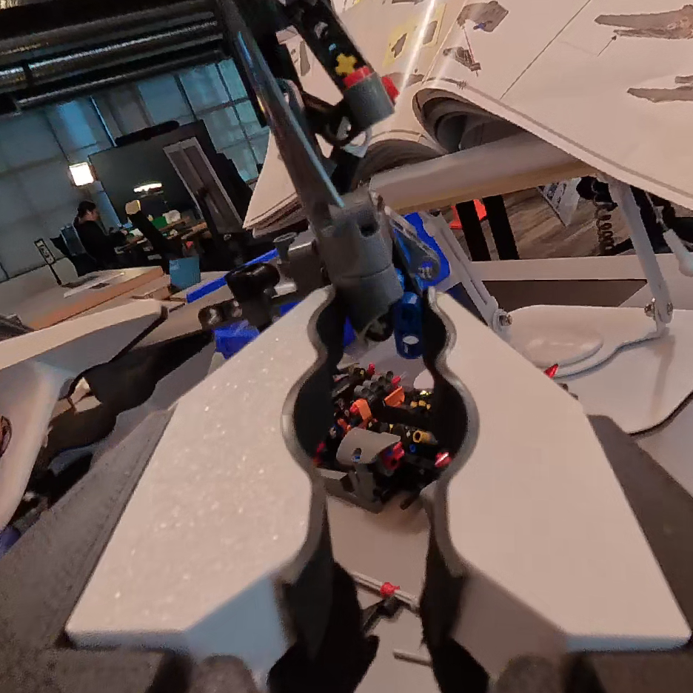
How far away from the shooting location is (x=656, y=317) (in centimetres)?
42.3

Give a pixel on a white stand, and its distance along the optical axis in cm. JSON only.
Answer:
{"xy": [632, 355], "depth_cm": 42.4}

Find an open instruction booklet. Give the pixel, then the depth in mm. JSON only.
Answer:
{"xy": [671, 9], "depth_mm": 306}

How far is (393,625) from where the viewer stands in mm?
287

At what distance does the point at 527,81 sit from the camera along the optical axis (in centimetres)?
30.5

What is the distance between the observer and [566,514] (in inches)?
2.96
